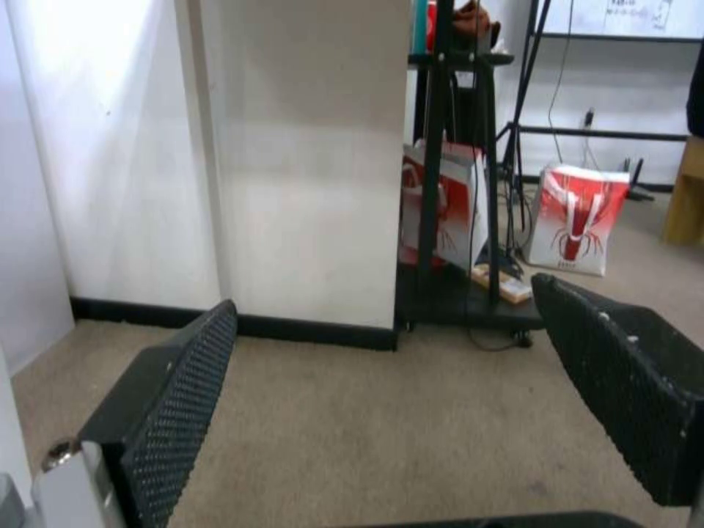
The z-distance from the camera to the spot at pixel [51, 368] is 87.6 cm.
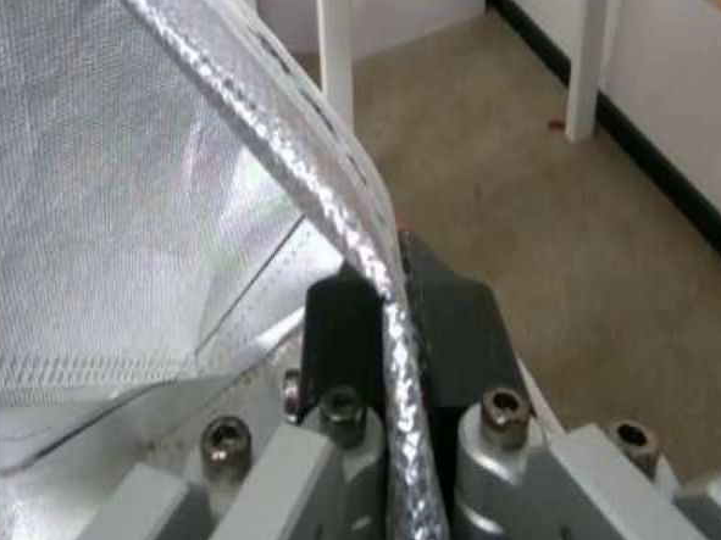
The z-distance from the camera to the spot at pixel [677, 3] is 101.9 cm.
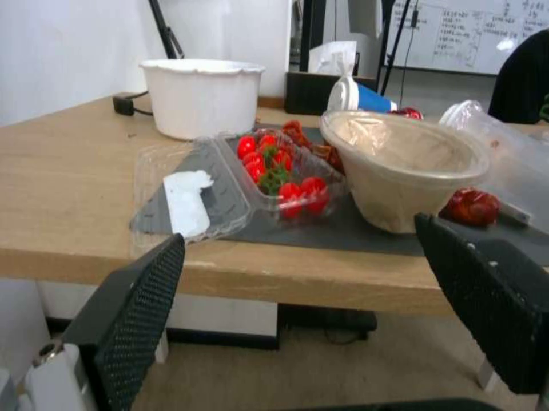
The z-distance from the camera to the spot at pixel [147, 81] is 46.8 cm.
